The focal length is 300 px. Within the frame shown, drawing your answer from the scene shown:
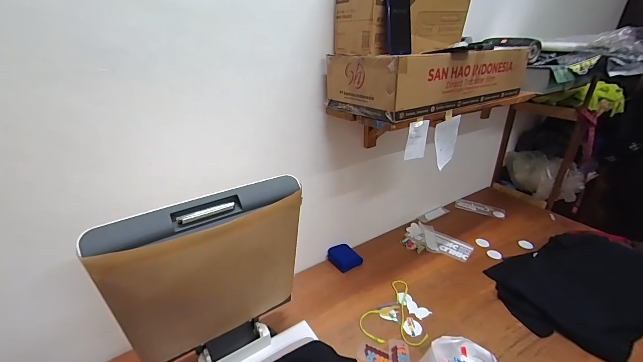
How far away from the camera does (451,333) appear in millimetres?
929

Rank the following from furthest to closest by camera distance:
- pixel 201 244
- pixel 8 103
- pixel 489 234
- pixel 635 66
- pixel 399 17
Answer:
pixel 489 234, pixel 635 66, pixel 8 103, pixel 399 17, pixel 201 244

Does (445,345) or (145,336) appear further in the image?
(445,345)

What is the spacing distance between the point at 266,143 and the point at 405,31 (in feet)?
1.898

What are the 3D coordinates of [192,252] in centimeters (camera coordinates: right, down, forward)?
(-24.9, 13.8, 57.3)

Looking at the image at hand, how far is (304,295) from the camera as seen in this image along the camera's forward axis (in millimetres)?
1076

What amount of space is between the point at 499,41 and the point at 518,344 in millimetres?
1101

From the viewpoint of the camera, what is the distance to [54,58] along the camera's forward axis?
0.805 metres

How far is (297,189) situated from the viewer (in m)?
0.673

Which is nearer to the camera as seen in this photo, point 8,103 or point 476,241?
point 8,103

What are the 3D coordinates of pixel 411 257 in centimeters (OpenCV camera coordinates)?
(38.1, 32.3, 125.8)

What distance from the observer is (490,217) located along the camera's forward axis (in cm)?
152.3

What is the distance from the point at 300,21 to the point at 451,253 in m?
1.075

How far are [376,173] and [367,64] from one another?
0.545m

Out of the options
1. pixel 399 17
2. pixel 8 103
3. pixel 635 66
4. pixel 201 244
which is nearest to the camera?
pixel 201 244

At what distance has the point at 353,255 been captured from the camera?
48.95 inches

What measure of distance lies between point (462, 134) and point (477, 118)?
11.1cm

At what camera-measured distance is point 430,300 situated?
1.055 meters

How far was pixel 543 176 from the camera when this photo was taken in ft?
4.930

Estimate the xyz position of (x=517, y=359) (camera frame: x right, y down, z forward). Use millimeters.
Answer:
(572, 521, 867)

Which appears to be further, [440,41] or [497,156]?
[497,156]

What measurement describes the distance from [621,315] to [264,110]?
1357 millimetres

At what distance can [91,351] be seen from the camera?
1422 millimetres
